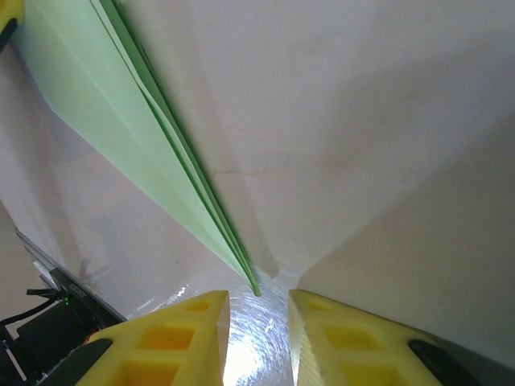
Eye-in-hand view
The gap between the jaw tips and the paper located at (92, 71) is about ninety-nine millimetres.
